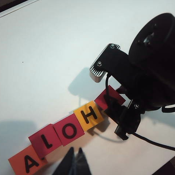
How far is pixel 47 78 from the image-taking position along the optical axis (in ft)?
1.413

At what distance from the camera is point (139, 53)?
0.181 m

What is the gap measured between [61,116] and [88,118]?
0.265 feet

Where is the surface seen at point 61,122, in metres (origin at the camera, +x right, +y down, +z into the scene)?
(-0.055, 0.076, 0.355)

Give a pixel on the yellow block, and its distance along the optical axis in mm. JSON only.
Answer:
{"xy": [88, 115], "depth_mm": 362}

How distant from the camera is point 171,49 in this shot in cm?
15.4

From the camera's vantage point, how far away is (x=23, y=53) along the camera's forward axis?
446 mm

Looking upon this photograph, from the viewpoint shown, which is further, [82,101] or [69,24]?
[69,24]

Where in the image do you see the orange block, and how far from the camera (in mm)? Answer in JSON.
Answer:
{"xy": [27, 163], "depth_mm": 331}

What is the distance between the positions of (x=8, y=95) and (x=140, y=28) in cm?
40.5

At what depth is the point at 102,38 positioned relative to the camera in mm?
468

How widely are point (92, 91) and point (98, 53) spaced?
0.111 metres

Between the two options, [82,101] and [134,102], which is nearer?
[134,102]

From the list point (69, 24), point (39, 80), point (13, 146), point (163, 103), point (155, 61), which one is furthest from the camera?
point (69, 24)

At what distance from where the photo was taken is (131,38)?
47.3 cm

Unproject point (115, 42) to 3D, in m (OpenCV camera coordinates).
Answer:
(0.080, -0.127, 0.466)

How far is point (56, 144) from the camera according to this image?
0.343 meters

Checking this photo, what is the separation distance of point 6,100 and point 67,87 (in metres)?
0.148

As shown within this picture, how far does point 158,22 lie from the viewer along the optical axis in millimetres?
172
